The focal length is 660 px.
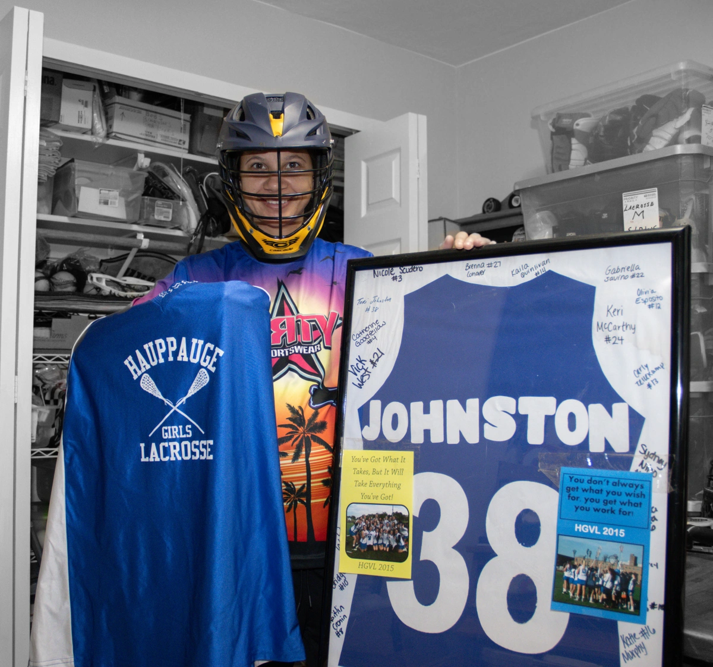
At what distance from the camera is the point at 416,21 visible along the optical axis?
355 centimetres

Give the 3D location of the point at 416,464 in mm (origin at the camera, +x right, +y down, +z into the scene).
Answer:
(103, 227, 1137)

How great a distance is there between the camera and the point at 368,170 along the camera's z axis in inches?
123

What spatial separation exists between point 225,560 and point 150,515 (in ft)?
0.65

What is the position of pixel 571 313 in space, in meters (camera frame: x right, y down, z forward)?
(0.34, -0.03, 1.04)

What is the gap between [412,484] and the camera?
1.13 m

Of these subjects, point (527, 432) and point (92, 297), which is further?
point (92, 297)

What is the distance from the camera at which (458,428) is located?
1110 mm

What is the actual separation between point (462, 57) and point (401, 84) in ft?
1.51

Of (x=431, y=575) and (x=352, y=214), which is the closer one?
(x=431, y=575)

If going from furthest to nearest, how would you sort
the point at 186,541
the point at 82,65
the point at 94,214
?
the point at 94,214, the point at 82,65, the point at 186,541

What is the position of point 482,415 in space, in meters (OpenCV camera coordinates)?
(0.21, 0.14, 1.09)

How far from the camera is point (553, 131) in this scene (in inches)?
102

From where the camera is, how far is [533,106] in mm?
3746

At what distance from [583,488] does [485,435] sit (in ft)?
0.58

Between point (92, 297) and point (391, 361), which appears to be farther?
point (92, 297)

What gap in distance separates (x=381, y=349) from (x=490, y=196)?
3.01 meters

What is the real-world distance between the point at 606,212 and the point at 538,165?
1495 mm

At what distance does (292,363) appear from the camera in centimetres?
134

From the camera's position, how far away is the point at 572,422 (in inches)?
39.7

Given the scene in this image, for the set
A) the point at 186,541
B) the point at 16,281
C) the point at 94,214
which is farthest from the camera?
the point at 94,214

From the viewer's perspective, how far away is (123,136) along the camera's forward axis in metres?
3.12

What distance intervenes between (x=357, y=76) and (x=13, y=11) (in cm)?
205
